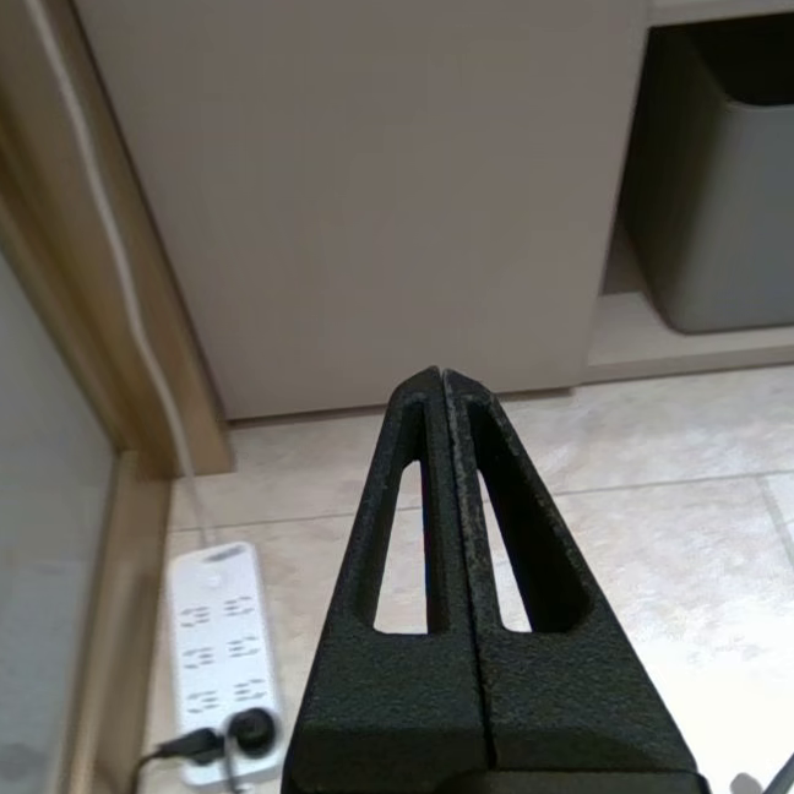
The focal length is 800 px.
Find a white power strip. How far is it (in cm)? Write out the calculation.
Position in the image: (222, 657)
Endpoints: (201, 549), (240, 779)
Apparent span = √((240 − 201)² + (779 − 549)²) = 233 px
True span ≈ 22.9 cm
Distance = focal length × true span ÷ apparent span = 800 × 22.9 ÷ 233 = 78.6 cm
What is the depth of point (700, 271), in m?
0.853
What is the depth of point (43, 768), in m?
0.584
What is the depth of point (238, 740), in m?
0.688
